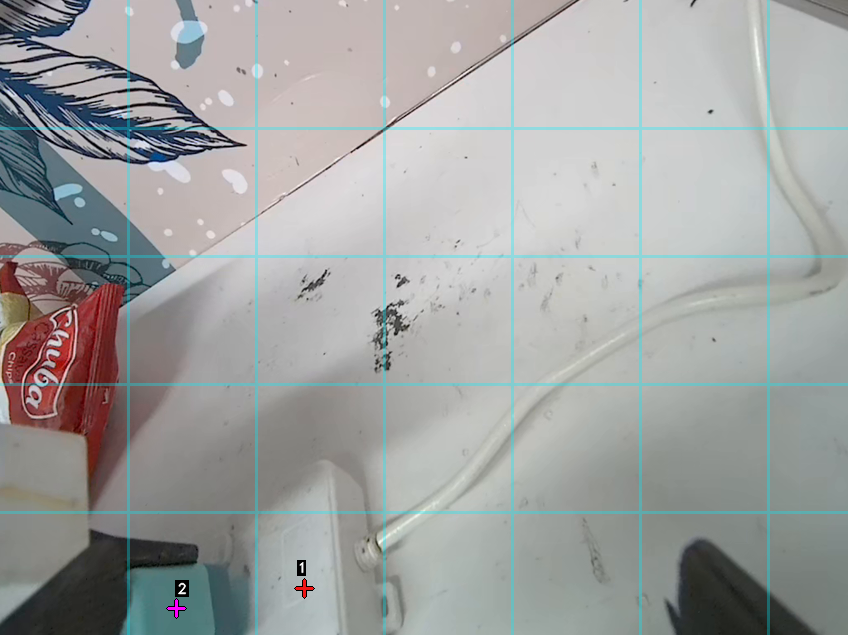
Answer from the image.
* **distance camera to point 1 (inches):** 8.4
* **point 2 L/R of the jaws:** left
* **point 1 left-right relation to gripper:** left
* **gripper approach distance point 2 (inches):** 2.2
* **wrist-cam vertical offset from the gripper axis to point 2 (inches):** down: 3.9
